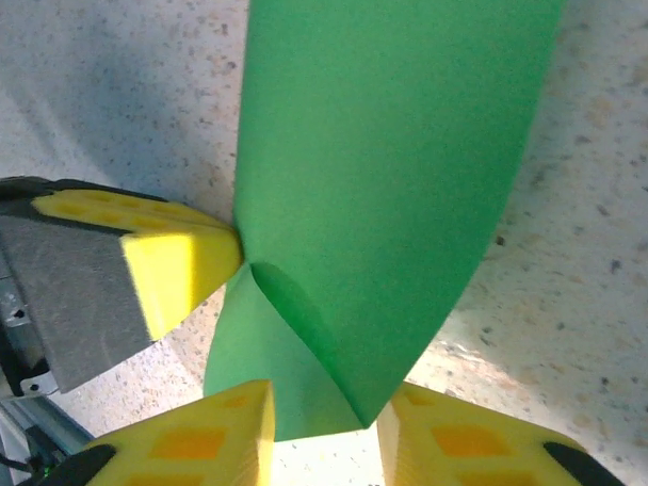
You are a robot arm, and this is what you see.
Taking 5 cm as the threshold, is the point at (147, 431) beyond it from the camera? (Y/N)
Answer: Y
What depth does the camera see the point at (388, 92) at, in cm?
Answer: 9.7 cm
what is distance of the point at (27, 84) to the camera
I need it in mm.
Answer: 257 mm
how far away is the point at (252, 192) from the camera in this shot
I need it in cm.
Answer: 13.7 cm
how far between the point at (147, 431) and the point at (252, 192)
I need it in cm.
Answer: 8.4 cm
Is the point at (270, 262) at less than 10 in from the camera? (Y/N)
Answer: Y
